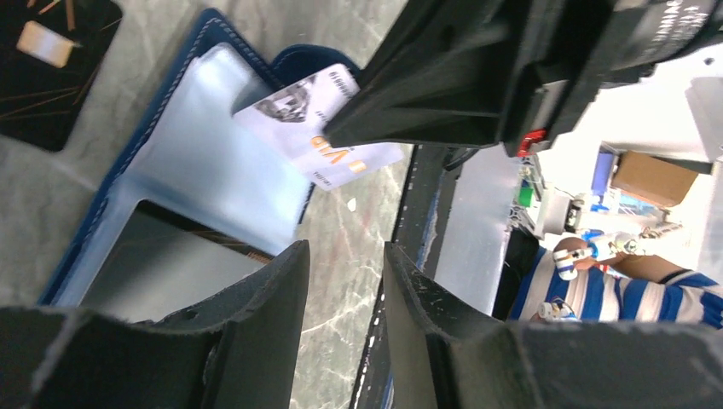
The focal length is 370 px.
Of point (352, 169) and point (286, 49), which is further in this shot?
point (352, 169)

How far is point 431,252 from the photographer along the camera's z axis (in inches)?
15.90

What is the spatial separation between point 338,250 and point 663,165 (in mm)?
2473

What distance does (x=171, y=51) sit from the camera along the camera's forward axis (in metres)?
0.14

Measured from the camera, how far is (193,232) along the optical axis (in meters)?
0.15

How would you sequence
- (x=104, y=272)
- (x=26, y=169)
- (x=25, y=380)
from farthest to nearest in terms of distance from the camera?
(x=104, y=272) > (x=26, y=169) > (x=25, y=380)

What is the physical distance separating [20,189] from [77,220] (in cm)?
1.8

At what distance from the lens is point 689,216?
2104 millimetres

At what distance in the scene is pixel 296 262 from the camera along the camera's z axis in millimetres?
117

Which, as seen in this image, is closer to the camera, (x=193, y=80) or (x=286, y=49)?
(x=193, y=80)

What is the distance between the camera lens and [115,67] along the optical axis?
0.413 ft

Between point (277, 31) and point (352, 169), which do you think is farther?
point (352, 169)

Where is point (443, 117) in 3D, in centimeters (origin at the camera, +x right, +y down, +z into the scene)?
(3.8, -4.1, 16.9)

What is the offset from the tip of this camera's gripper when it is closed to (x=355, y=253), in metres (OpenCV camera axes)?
(0.003, 0.018, 0.132)

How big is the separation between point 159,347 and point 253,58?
15.3 cm

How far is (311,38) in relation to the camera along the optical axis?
201mm

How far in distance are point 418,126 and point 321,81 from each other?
5.0 centimetres

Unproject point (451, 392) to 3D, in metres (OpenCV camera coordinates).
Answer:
(0.013, 0.027, 0.053)

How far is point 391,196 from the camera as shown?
0.31 metres

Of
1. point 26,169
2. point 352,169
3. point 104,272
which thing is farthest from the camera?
point 352,169

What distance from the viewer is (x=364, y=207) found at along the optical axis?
0.920ft

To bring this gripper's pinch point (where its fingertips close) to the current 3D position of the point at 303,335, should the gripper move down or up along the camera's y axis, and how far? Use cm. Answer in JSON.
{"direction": "down", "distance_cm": 6.8}

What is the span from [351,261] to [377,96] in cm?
15.5

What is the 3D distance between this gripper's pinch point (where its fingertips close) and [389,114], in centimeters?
6.3

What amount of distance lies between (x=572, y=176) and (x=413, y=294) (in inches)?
97.67

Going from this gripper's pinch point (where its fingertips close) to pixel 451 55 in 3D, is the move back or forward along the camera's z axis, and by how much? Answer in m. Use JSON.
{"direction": "back", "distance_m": 0.027}

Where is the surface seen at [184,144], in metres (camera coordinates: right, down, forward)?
(-0.072, -0.026, 0.151)
